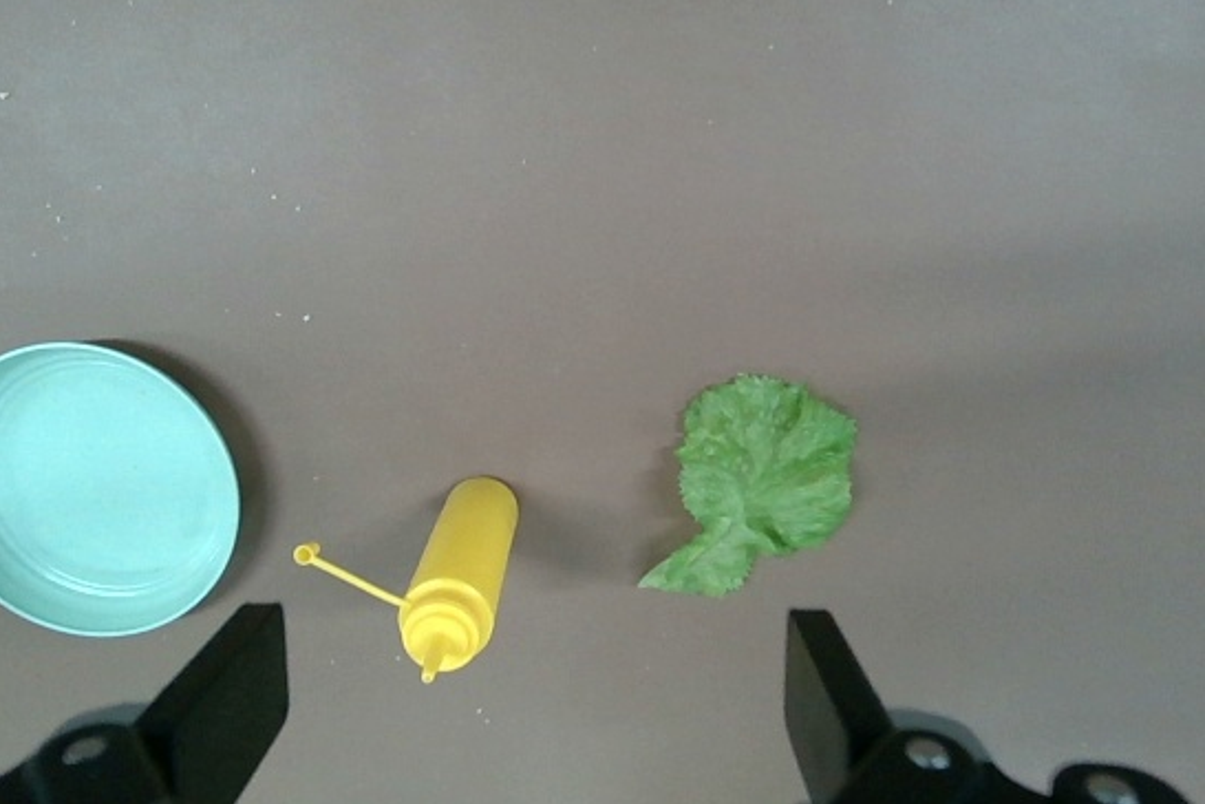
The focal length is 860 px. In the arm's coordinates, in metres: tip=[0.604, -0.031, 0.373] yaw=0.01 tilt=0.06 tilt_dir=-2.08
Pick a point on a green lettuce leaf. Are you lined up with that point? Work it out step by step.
Green lettuce leaf: at (764, 451)
Where the gripper would land: (595, 312)
Offset right in the image ~ 0.106 m
Offset up in the image ~ -0.089 m
Image right, in the arm's axes = (cos(yaw), sin(yaw)) = (cos(0.01), sin(0.01)) = (1.000, 0.010)
Image up, in the arm's axes = (-sin(yaw), cos(yaw)) = (-0.010, 1.000)
Move = offset right * image right + offset up * image up = 0.106 * (1.000, 0.010) + (-0.089) * (-0.010, 1.000) = (0.107, -0.088) m
Goal = tip + move = (0.604, -0.031) + (0.107, -0.088) = (0.711, -0.119) m
Distance to move = sqrt(0.107**2 + (-0.088)**2) = 0.139 m
Lined up (within 0.02 m)? 0.139 >= 0.02, so no
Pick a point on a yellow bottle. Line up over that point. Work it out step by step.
Yellow bottle: at (455, 588)
Where the gripper would land: (595, 312)
Offset right in the image ~ -0.067 m
Offset up in the image ~ -0.116 m
Image right, in the arm's axes = (cos(yaw), sin(yaw)) = (cos(0.01), sin(0.01)) = (1.000, 0.010)
Image up, in the arm's axes = (-sin(yaw), cos(yaw)) = (-0.010, 1.000)
Move = offset right * image right + offset up * image up = -0.067 * (1.000, 0.010) + (-0.116) * (-0.010, 1.000) = (-0.066, -0.117) m
Goal = tip + move = (0.604, -0.031) + (-0.066, -0.117) = (0.538, -0.148) m
Distance to move = sqrt((-0.066)**2 + (-0.117)**2) = 0.134 m
Lined up already (within 0.02 m)? 0.134 >= 0.02, so no
